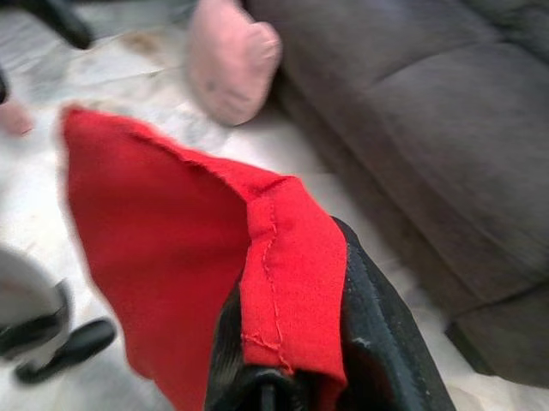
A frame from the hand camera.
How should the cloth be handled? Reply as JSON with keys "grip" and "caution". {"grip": "pinch gently but firmly at the edge", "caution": "avoid snagging or pulling the stitching"}
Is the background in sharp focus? No, the background looks soft and blurry.
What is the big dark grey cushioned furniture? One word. Sofa
How far does the camera sit from pixel <220, 92>? 41 inches
I need to know which is nearer the camera, the stitched red hem located at <287, 266> or pixel <286, 35>. the stitched red hem located at <287, 266>
